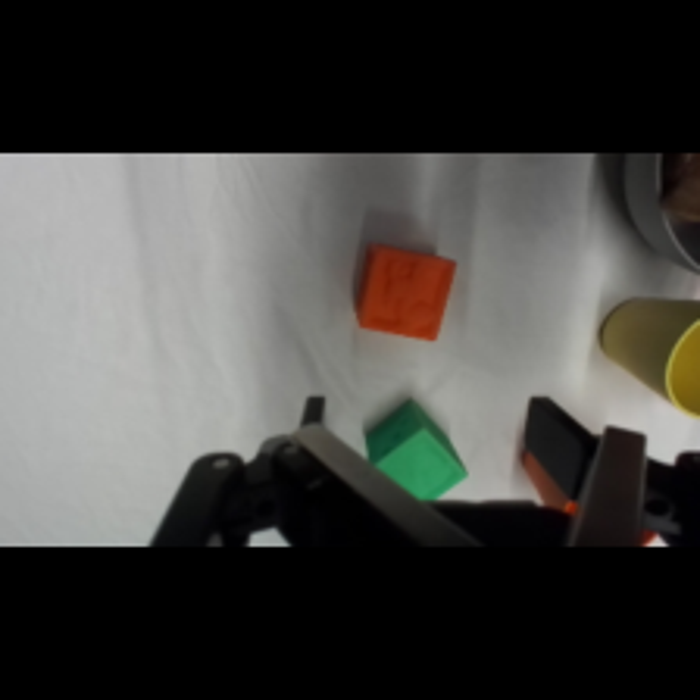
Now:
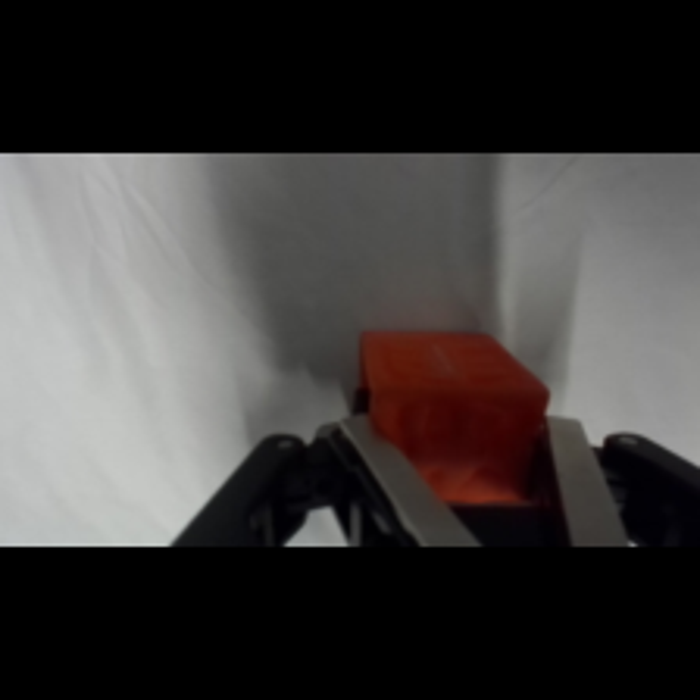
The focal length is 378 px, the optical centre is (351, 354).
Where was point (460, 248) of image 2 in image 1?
[407, 208]
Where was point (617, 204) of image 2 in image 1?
[486, 195]
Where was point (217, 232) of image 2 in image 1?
[283, 184]
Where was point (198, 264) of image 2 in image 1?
[270, 200]
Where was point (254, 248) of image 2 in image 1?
[301, 195]
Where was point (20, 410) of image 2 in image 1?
[152, 275]
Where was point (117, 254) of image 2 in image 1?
[228, 190]
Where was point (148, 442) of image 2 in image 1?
[222, 304]
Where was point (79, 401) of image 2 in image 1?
[188, 273]
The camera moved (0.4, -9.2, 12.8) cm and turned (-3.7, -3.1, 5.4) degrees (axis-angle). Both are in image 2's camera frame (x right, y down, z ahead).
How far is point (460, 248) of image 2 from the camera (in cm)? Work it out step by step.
Match in image 1: (407, 208)
Lens distortion: small
Corrected for the turn = (407, 208) rotated by (3.7, 3.1, -5.4) degrees = (414, 172)
Disparity in y = 172 − 248 = -76 px
Pixels from centre = 172 − 354 = -182 px
Depth = (focal length × move down − pixels from centre × move ahead) / disparity = (378 × (-9.2) − (-182) × 12.8) / (-76) = (-3477.6 − (-2329.6)) / (-76) = -1148 / (-76) = 15.1 cm
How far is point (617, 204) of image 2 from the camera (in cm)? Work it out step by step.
Match in image 1: (486, 195)
Lens distortion: small
Corrected for the turn = (486, 195) rotated by (3.7, 3.1, -5.4) degrees = (496, 148)
Disparity in x = 496 − 617 = -121 px
Pixels from centre = 496 − 351 = 145 px
Depth = (focal length × move right − pixels from centre × move ahead) / disparity = (378 × 0.4 − 145 × 12.8) / (-121) = (151.2 − 1856) / (-121) = -1704.8 / (-121) = 14.1 cm
